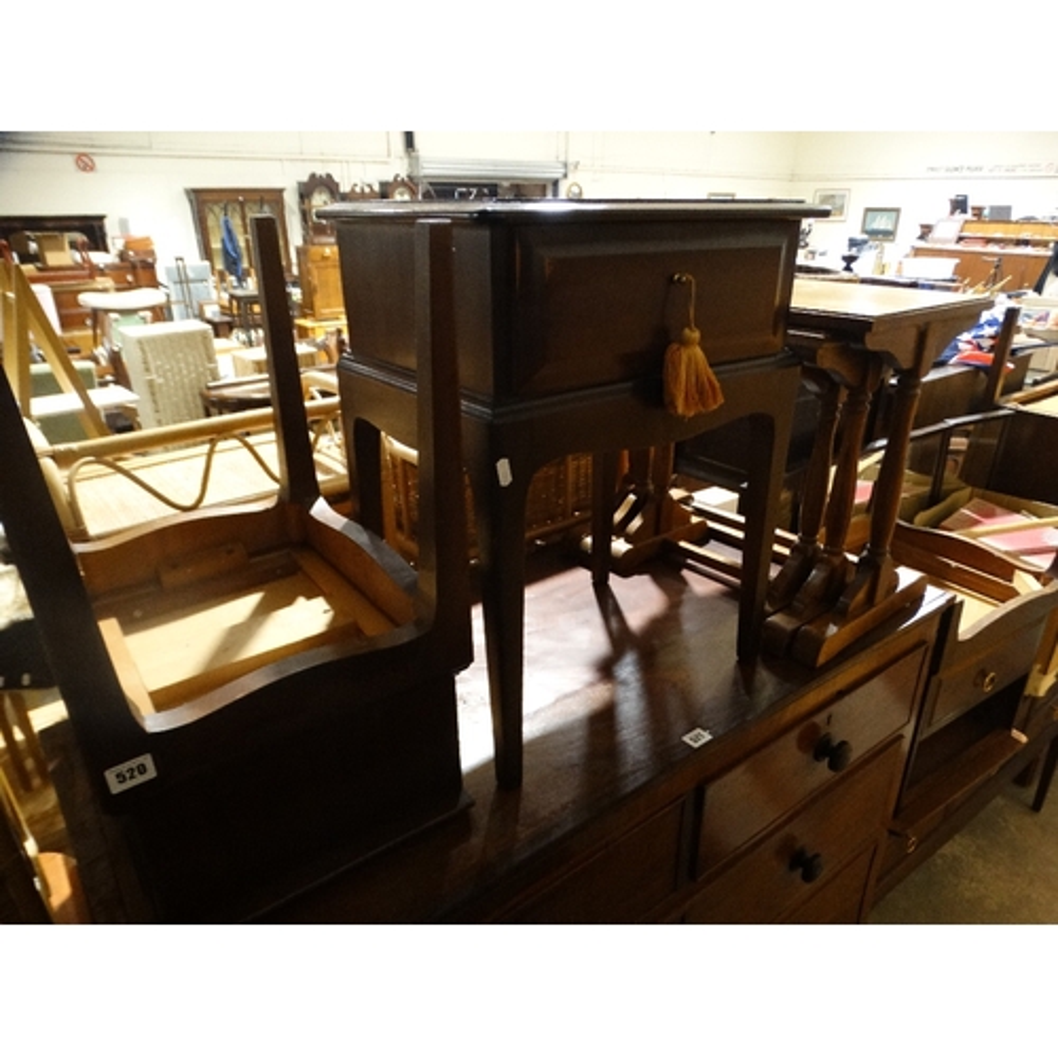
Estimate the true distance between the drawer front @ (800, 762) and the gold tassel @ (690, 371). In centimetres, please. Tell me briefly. Approximately 50.8 centimetres.
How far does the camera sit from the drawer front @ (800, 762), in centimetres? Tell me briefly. The drawer front @ (800, 762) sits about 111.0 centimetres away.
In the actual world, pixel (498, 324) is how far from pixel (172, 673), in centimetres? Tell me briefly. My estimate is 39.3 centimetres.
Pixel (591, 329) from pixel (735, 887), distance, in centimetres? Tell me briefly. Around 67.6 centimetres.
